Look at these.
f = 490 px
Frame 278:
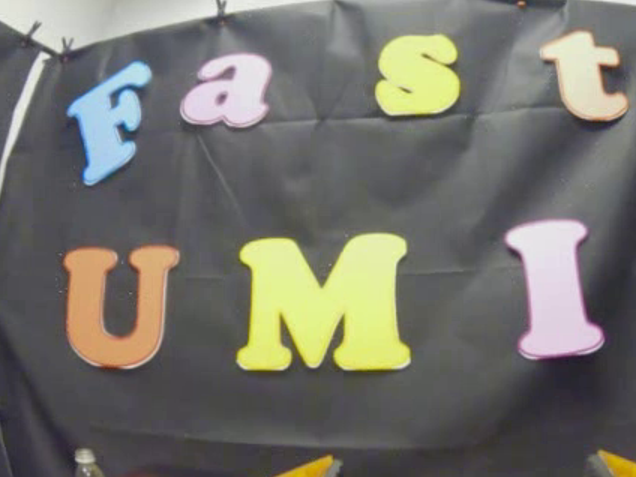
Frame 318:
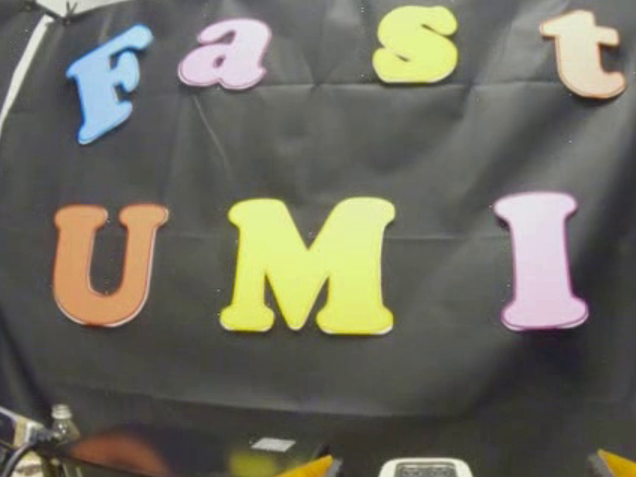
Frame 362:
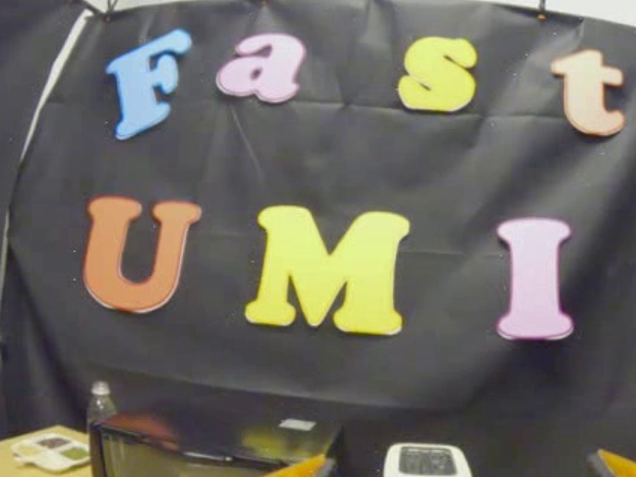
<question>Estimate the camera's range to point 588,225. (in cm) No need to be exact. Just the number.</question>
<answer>99</answer>
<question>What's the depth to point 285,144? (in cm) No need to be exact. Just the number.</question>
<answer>121</answer>
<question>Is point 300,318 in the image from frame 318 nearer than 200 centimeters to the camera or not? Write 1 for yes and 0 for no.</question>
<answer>1</answer>
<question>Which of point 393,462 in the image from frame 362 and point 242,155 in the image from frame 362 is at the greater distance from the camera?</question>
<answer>point 242,155 in the image from frame 362</answer>
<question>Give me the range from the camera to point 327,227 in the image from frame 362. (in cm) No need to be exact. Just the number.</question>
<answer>115</answer>
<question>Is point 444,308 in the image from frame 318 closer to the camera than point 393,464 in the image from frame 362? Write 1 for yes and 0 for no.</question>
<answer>0</answer>
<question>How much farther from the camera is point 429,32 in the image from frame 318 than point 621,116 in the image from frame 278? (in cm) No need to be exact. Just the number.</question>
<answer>15</answer>
